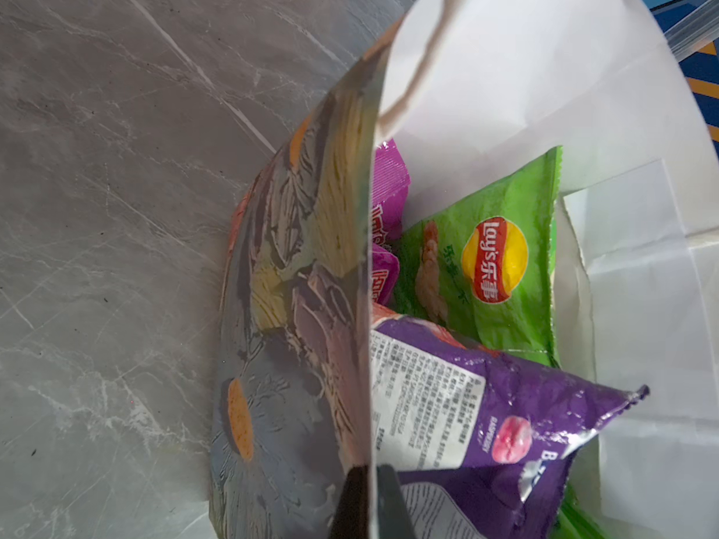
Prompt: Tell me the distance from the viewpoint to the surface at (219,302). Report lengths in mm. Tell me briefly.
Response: 325 millimeters or so.

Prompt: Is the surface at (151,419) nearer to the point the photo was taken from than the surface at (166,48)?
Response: yes

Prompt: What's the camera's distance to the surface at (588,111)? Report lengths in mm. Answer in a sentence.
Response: I'd say 159 millimeters.

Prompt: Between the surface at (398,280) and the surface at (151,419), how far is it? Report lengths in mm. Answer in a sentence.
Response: It comes to 205 millimeters.

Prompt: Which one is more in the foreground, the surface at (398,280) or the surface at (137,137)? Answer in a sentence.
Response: The surface at (398,280) is nearer.

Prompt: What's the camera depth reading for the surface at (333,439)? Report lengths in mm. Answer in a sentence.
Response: That's 108 millimeters.

